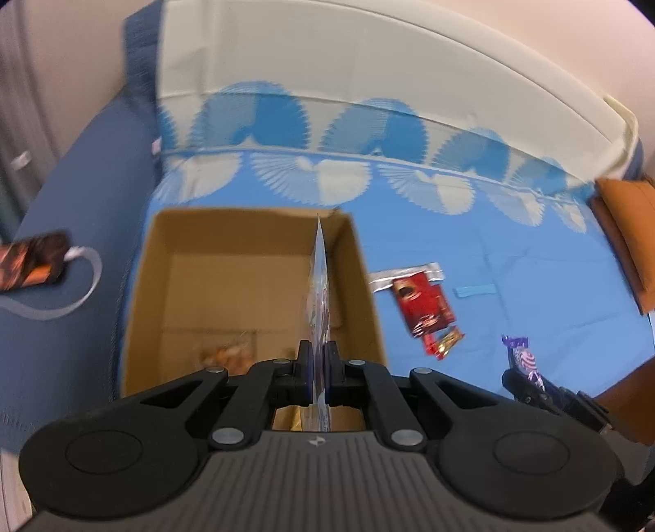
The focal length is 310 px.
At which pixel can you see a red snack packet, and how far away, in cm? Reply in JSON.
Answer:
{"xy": [426, 305], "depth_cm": 49.9}

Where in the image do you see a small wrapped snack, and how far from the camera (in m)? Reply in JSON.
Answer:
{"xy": [229, 352], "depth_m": 0.368}

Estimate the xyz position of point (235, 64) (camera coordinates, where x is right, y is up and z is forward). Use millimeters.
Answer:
(-167, 413, 483)

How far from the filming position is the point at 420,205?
25.69 inches

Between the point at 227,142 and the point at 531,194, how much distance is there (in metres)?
0.892

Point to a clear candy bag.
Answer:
(318, 287)

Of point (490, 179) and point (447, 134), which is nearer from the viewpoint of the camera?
point (447, 134)

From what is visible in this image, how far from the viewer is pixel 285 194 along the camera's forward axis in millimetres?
610

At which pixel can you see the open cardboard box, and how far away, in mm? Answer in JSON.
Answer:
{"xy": [360, 262], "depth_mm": 390}

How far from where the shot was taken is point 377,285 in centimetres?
51.8

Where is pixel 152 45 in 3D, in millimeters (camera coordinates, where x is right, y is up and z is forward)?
(-327, 445, 399)

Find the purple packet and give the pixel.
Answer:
(522, 356)

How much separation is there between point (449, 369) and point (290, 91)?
606 millimetres

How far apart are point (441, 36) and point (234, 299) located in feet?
2.232

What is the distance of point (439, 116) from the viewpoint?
62.3 centimetres

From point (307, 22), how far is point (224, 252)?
473 mm

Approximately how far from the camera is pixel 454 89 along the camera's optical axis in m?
0.570

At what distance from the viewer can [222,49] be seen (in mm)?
453

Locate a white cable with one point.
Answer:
[96, 276]

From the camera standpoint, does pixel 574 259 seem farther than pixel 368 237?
Yes

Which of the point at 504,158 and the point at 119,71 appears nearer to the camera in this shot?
the point at 119,71

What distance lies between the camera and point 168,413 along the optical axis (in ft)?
0.208

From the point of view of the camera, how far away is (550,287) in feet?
1.919
